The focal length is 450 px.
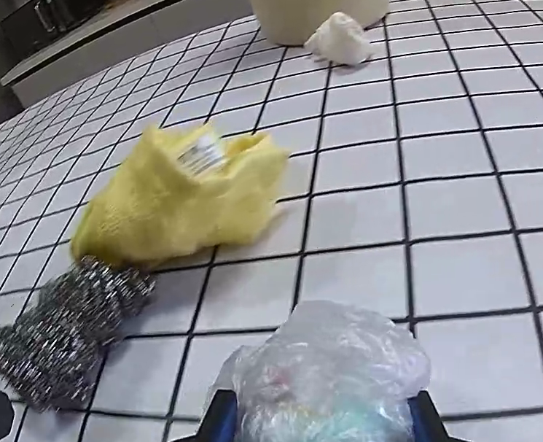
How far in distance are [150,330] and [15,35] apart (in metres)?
2.327

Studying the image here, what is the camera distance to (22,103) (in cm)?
197.4

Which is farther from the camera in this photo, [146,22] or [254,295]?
[146,22]

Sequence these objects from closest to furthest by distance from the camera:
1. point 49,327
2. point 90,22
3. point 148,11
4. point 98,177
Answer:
point 49,327, point 98,177, point 148,11, point 90,22

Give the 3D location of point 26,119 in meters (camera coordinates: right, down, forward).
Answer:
(-0.380, -0.169, 0.609)

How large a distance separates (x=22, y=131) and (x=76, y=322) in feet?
1.672

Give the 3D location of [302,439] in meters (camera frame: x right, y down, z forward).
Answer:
(0.006, 0.047, 0.088)

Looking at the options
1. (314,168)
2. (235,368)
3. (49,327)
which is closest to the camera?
(235,368)

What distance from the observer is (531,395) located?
0.116 meters

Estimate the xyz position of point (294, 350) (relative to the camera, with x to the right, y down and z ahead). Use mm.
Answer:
(5, 32, 107)

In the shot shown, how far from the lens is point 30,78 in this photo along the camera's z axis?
1.877 meters

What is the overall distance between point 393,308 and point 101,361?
134 millimetres

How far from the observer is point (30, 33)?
73.02 inches

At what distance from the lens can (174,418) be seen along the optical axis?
0.516ft

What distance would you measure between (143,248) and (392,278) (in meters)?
0.104

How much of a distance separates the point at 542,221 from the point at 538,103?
3.97 inches

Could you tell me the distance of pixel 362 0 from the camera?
355 millimetres

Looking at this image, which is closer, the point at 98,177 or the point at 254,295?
the point at 254,295

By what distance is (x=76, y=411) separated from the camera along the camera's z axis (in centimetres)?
17.6

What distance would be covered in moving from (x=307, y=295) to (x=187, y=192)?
0.063 metres

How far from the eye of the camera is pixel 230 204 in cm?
18.9

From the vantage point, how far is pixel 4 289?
0.913ft
